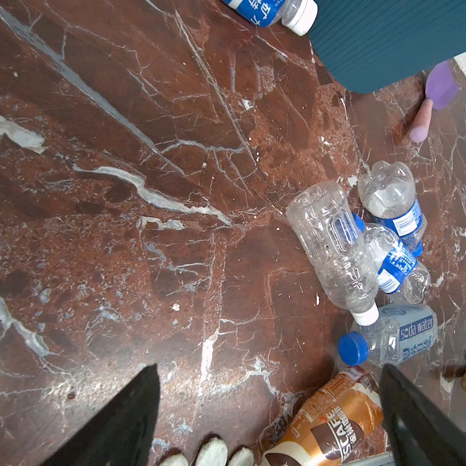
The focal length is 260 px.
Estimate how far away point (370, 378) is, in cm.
28.9
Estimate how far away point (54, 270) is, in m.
0.177
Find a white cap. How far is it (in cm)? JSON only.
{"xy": [299, 25], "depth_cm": 26.4}
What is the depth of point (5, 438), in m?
0.162
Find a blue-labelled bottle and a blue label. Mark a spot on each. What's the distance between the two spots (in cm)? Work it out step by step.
Blue-labelled bottle: at (400, 335), depth ≈ 31.3 cm
Blue label: at (398, 264), depth ≈ 33.4 cm
Offset in the image plane ≈ 7.7 cm
Depth offset = 33.4 - 31.3 = 2.1 cm
Total distance = sqrt(offset in the image plane^2 + depth offset^2) = sqrt(7.7^2 + 2.1^2) = 8.0 cm
